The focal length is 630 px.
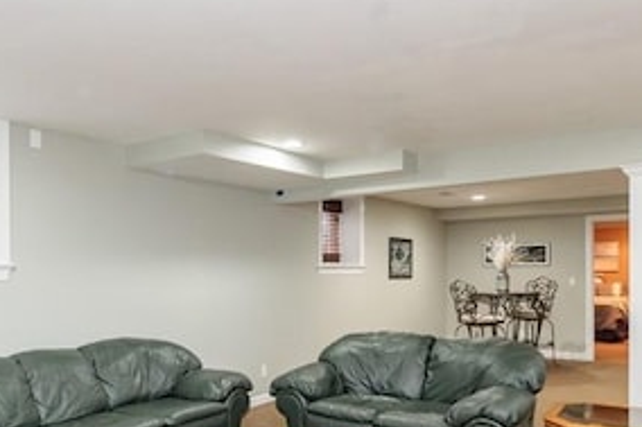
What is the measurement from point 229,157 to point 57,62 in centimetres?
176

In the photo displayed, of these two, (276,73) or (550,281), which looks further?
(550,281)

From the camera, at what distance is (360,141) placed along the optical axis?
4.91 metres

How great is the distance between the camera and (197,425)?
12.7 ft

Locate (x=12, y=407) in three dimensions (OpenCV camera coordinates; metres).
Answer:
(-1.76, 1.11, 3.36)

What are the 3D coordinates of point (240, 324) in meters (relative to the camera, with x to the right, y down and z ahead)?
(-0.77, 1.07, 5.86)

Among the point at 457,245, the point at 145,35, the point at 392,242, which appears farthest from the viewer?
the point at 457,245

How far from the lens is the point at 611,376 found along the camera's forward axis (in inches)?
302

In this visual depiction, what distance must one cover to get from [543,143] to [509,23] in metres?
2.35

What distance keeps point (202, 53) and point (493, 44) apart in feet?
4.26

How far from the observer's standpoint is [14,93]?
3.45m

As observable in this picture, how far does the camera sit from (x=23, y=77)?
3.19m

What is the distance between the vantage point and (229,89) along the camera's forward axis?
3.49 m

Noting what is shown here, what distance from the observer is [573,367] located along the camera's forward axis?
8.31 meters

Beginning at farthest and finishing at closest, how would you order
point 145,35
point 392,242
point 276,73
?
1. point 392,242
2. point 276,73
3. point 145,35

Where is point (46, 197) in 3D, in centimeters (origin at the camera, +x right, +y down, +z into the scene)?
(-190, -10, 424)

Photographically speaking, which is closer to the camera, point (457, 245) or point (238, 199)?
point (238, 199)

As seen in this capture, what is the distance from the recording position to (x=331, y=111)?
4.03m

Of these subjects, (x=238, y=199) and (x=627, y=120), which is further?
(x=238, y=199)

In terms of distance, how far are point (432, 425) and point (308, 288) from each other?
337cm

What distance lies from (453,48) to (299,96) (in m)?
0.99

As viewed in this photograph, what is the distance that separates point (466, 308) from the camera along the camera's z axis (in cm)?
857

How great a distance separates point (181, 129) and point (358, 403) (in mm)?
2203
